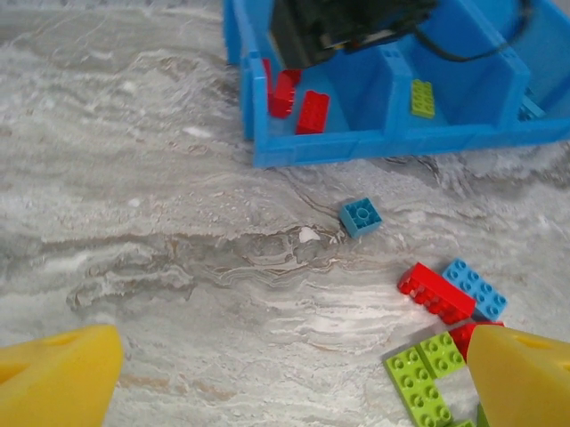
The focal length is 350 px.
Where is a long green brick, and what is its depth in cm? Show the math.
Pixel: (428, 411)
Edges: (402, 400), (434, 383)
Apparent size = √((434 − 402)² + (400 − 383)²) = 36 px
Physical size ≈ 3.2 cm
Distance from the camera = focal length × physical size / apparent size = 350 × 3.2 / 36 = 31.1 cm
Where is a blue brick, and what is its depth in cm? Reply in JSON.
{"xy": [492, 302], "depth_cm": 33.9}
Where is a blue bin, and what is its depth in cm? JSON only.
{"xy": [482, 95], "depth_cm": 42.9}
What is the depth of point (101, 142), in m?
0.382
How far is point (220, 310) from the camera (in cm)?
31.2
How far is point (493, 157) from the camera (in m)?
0.474
